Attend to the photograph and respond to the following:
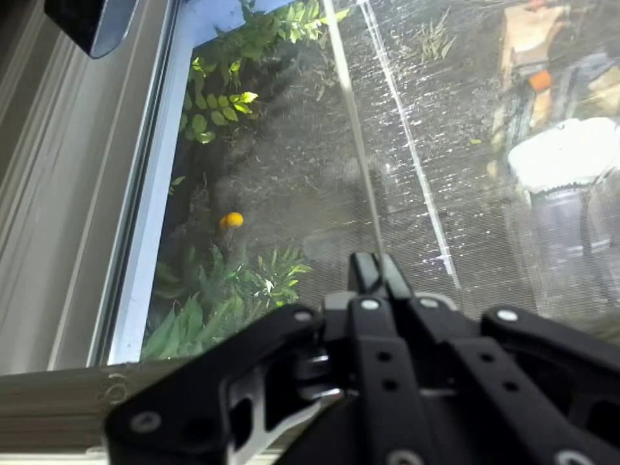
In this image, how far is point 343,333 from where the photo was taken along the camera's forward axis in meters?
0.122

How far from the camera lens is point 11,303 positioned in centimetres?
35.3

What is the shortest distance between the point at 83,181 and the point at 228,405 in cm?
39.1

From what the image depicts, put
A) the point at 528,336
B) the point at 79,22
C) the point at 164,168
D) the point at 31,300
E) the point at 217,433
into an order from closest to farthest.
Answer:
the point at 217,433 < the point at 528,336 < the point at 79,22 < the point at 31,300 < the point at 164,168

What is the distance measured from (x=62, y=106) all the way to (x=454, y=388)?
0.461 m

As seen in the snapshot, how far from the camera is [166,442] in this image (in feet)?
0.265

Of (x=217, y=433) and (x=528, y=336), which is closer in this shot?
(x=217, y=433)

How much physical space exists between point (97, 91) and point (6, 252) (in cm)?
19.8

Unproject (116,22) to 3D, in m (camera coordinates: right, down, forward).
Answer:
(-0.098, -0.107, 0.236)

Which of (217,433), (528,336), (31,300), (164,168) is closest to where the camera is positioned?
(217,433)

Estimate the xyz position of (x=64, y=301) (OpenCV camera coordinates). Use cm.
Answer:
(-20.1, 5.6, 37.7)

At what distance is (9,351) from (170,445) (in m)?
0.330

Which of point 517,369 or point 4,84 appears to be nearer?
point 517,369

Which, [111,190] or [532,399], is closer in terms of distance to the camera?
[532,399]

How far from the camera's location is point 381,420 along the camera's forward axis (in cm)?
7.8

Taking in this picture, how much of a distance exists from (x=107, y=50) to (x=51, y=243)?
0.208 meters

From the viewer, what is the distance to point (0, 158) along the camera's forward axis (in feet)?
1.350

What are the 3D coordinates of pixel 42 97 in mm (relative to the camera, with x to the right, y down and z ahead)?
(-253, -127, 434)

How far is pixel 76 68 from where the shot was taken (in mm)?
469

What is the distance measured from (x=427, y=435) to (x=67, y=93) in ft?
1.593

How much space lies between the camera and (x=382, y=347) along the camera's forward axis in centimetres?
10.1

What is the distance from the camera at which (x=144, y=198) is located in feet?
1.448

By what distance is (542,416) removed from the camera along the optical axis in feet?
0.263
